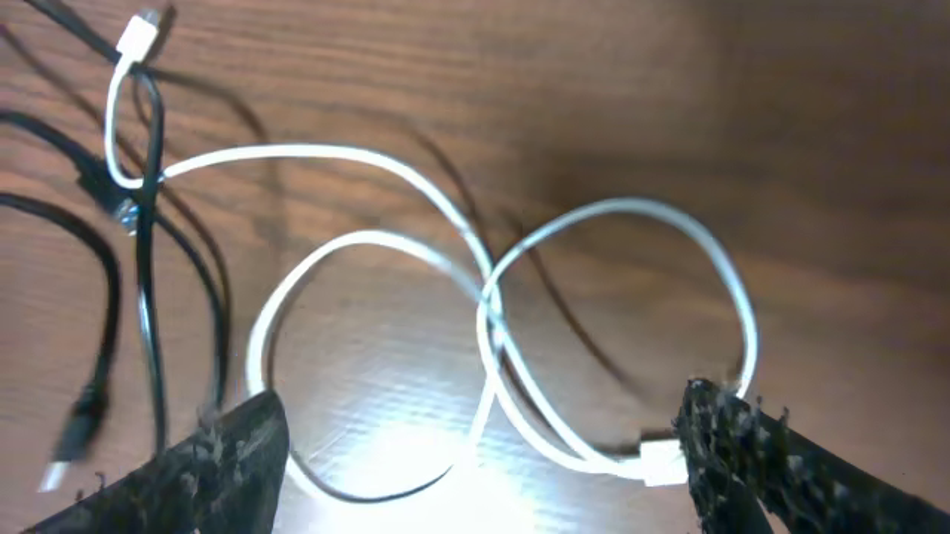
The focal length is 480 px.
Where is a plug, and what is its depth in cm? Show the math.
Position in the image: (86, 414)
Edge pixels: (54, 488), (99, 386)
Apparent size = √((99 - 54)² + (488 - 386)²) = 111 px
Physical size ≈ 5.0 cm
Distance = focal length · physical size / apparent size = 480 · 5.0 / 111 = 21.6 cm
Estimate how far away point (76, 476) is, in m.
0.213
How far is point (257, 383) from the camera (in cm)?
20.2
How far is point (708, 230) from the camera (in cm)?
17.7
